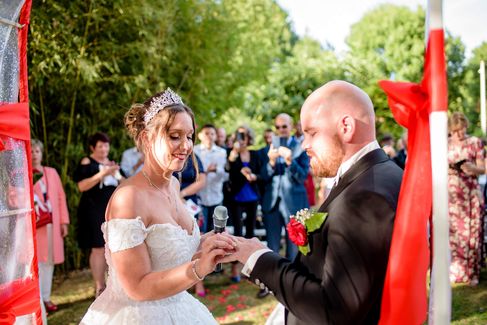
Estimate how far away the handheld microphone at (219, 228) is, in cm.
183.8
